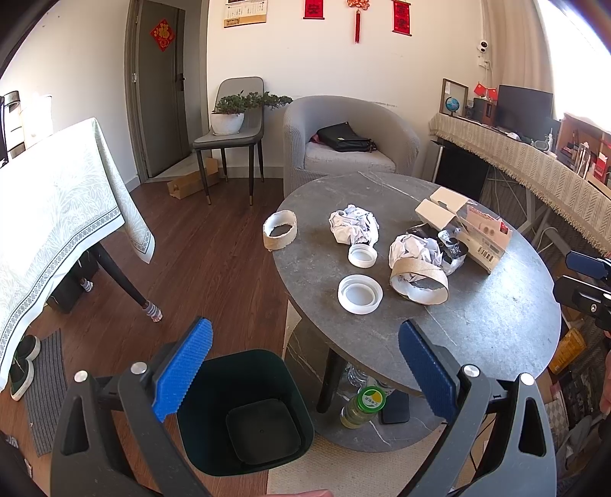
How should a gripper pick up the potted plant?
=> It should hold the white pot firmly and keep it upright, avoiding the leaves.
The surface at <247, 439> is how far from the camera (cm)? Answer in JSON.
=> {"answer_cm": 45.9}
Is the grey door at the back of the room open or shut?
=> It appears shut.
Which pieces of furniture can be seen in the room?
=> The room contains a round table, a grey armchair, a grey chair with dark legs, a cloth-covered table and a cloth-covered desk.
